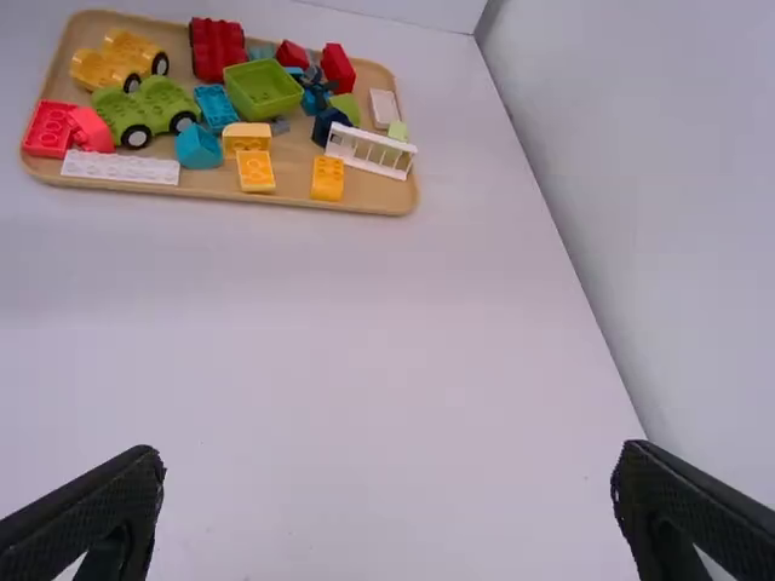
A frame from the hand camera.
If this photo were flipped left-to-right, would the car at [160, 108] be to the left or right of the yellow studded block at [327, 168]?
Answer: right
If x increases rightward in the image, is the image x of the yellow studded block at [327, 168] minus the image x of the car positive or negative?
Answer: positive
